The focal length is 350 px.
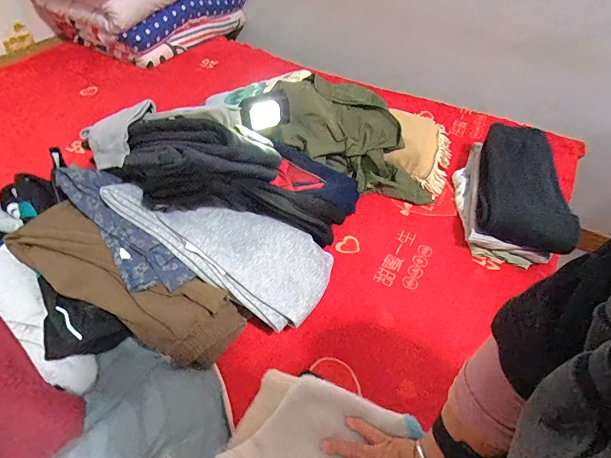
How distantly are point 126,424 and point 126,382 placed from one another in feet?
0.279

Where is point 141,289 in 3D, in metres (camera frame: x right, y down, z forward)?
(-0.276, 0.101, 0.598)

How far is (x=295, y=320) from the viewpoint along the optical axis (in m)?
0.642

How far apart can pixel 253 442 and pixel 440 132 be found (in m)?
0.951

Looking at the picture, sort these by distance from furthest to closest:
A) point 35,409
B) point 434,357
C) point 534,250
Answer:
point 534,250 → point 434,357 → point 35,409

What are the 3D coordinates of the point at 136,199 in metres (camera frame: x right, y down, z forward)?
(-0.319, -0.056, 0.671)

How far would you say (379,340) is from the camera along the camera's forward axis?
68.3 centimetres

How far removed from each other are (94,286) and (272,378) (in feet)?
1.098

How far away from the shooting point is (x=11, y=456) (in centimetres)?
50.1

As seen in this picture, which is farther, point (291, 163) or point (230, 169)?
point (291, 163)

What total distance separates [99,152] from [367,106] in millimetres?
662

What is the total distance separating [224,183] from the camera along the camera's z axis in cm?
65.5

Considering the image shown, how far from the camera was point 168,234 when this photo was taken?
640 millimetres

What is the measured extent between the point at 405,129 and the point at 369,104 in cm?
11.8

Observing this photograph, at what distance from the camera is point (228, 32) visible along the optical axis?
1.584 metres

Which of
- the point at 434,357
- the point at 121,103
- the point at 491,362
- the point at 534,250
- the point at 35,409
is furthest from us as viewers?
the point at 121,103

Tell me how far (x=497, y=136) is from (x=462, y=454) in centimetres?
83.9

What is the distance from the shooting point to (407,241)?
33.31 inches

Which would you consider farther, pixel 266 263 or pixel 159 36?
pixel 159 36

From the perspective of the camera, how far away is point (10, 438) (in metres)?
0.498

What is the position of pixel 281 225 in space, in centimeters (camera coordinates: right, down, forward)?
(-4.9, -0.7, 72.3)

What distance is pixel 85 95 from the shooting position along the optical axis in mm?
1252

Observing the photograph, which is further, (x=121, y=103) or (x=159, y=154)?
(x=121, y=103)
